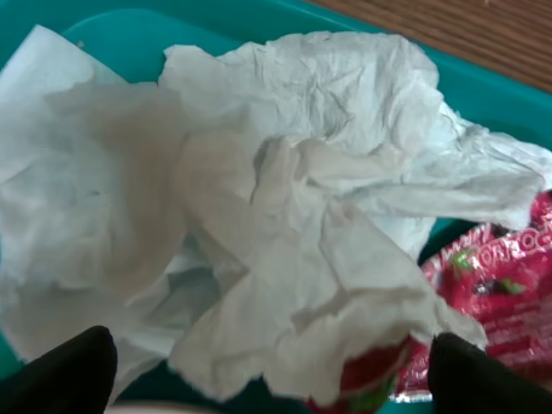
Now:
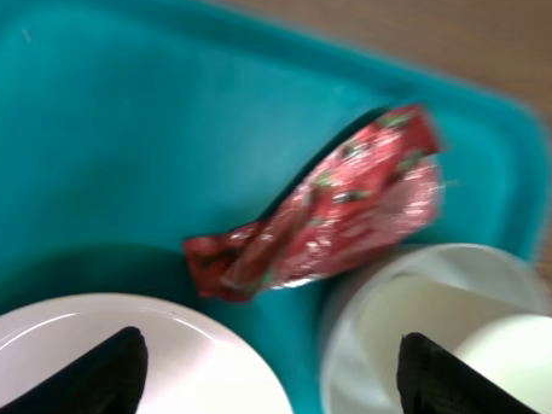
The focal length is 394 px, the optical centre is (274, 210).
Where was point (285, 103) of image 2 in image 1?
hidden
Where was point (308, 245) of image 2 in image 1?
hidden
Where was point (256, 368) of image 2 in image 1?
out of view
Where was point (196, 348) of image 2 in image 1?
out of view
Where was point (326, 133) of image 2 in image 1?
hidden
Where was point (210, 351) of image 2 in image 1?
out of view
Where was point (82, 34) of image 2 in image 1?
[144, 51]
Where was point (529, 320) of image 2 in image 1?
out of view
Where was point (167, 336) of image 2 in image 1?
out of view
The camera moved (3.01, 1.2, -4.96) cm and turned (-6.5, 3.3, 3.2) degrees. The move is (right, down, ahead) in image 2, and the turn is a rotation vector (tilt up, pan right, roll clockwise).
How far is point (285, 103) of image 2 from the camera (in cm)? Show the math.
In image 1: hidden, so can't triangulate
Estimated depth ≈ 19.7 cm
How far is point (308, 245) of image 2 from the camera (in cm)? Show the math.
In image 1: hidden, so can't triangulate
Estimated depth ≈ 18.2 cm
